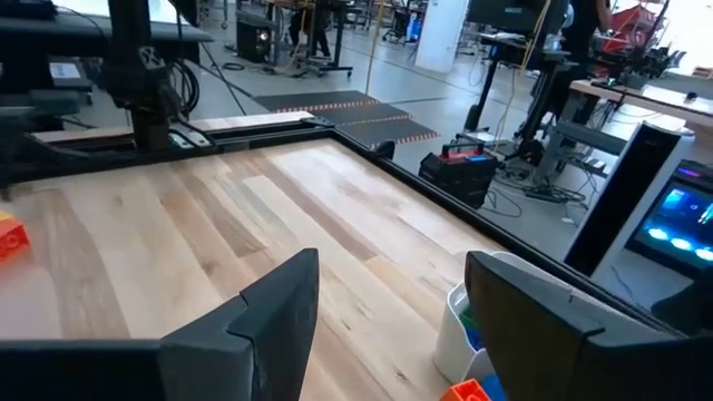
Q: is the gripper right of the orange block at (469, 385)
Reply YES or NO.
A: NO
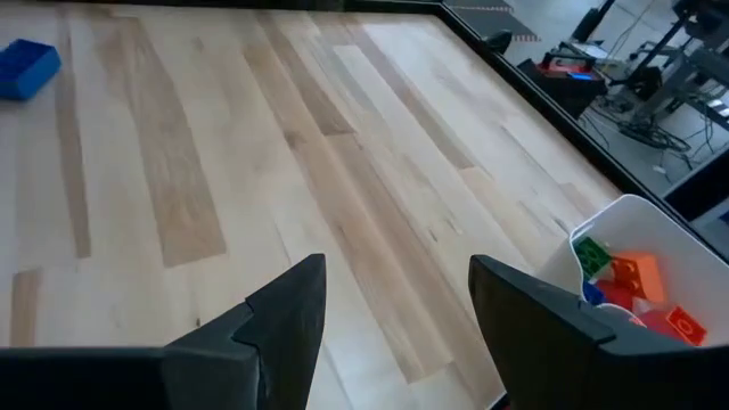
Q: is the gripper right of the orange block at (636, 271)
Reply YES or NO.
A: NO
